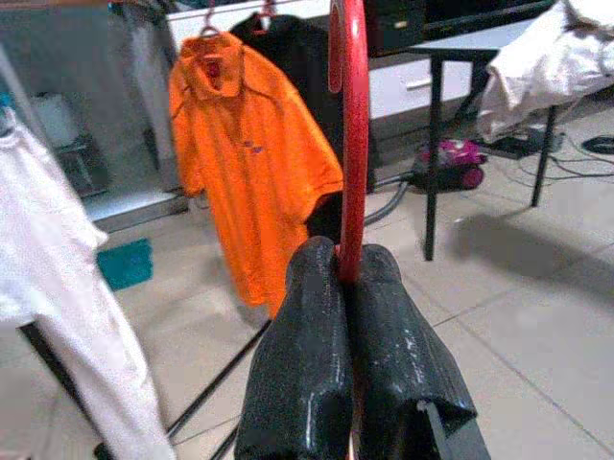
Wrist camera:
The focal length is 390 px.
I'd like to know the distance between the point at (436,340) and the point at (237,158).
[A] 46.0 cm [B] 15.6 cm [C] 79.0 cm [D] 26.8 cm
C
I need to know: is the point at (114,385) over 100 cm from the camera?
[A] No [B] Yes
A
Give me the depth of the point at (511,119).
[A] 80.8 cm [B] 42.7 cm
A
From the camera's point of view, is the point at (220,204) more than 50 cm away?
[A] No [B] Yes
B
What's the z-distance of the point at (226,236) from the camera?
[A] 90.8 cm [B] 52.1 cm
A
What's the 3D distance the point at (226,236) to the point at (511,119)?
[A] 94.5 cm [B] 33.9 cm [C] 47.7 cm [D] 67.1 cm
D
Depth-wise, the point at (237,158) or the point at (436,340): which comes first?
[A] the point at (436,340) [B] the point at (237,158)
A
Is the point at (320,356) less than 7.8 cm away from where the picture was taken?
[A] Yes [B] No
A
